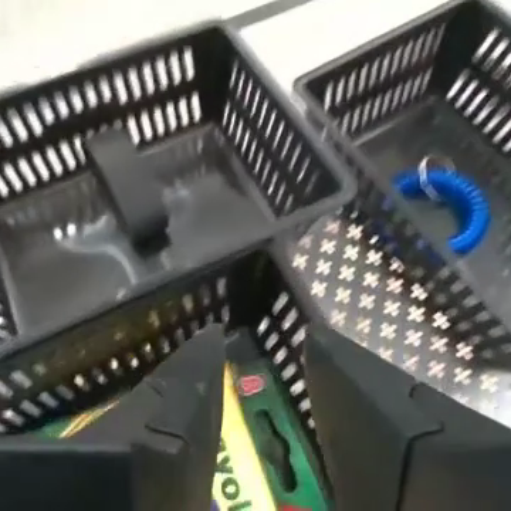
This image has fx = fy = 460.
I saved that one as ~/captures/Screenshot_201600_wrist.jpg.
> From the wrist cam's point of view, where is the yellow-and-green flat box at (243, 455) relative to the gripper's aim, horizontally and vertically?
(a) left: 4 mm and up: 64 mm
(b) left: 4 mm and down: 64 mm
(b)
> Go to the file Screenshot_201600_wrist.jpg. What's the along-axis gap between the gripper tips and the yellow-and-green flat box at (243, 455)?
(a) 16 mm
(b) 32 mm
(b)
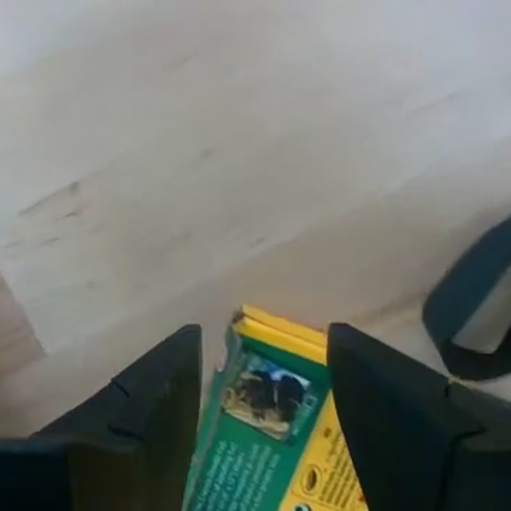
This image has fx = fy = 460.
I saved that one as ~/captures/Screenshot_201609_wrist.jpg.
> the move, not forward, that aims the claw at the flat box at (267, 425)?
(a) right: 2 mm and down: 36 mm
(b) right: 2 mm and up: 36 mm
(a)
